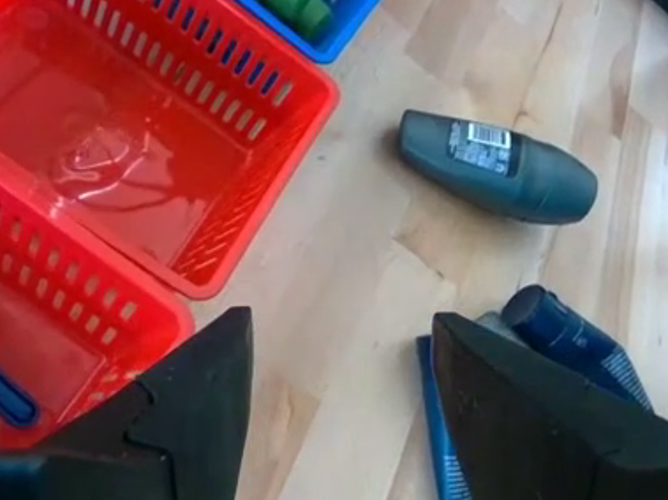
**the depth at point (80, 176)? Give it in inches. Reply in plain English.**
The distance between the lens and point (80, 176) is 8.8in.

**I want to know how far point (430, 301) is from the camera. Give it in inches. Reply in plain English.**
Point (430, 301) is at a depth of 11.5in.

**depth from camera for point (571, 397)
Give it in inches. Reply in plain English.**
From the lens, point (571, 397) is about 2.9in away.

